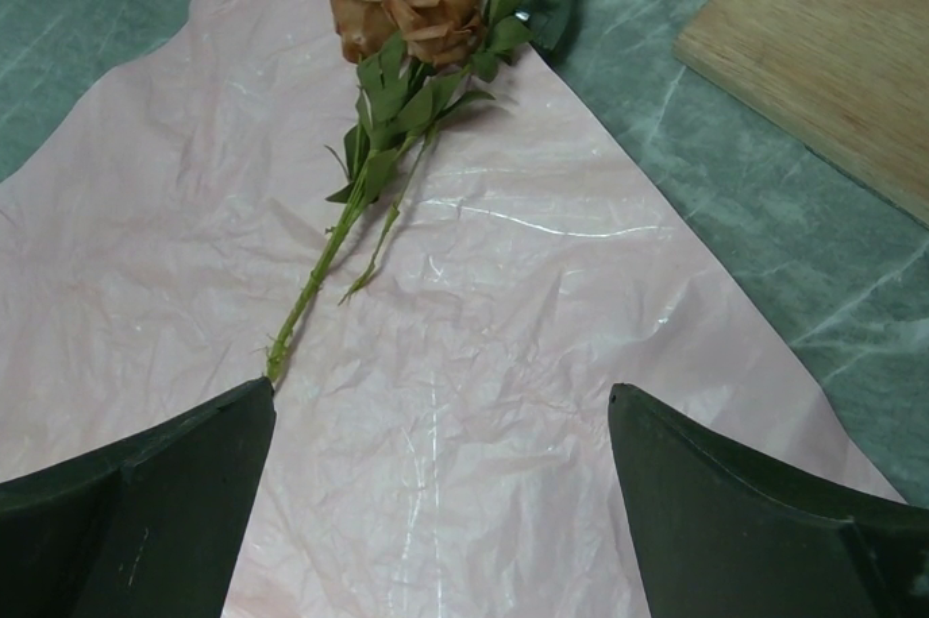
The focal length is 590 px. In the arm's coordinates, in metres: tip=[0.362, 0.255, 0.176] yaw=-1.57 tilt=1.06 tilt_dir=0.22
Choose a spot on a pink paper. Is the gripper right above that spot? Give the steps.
Pink paper: at (89, 313)
Spot straight below the gripper: (560, 401)
Offset right in the picture ≈ -0.332 m
Offset up in the picture ≈ 0.061 m
Picture right, in the arm's axes = (cos(yaw), sin(yaw)) = (cos(-1.57), sin(-1.57)) = (0.001, -1.000)
Picture up, in the arm's axes = (-sin(yaw), cos(yaw)) = (1.000, 0.001)
Move = offset right × picture right + offset up × picture up = -0.332 × (0.001, -1.000) + 0.061 × (1.000, 0.001) = (0.061, 0.332) m
New position = tip + move = (0.362, 0.255) + (0.061, 0.332) = (0.423, 0.587) m
Distance to move = √(0.061² + 0.332²) = 0.338 m
Lined up (within 0.02 m)? 0.338 ≥ 0.02, so no
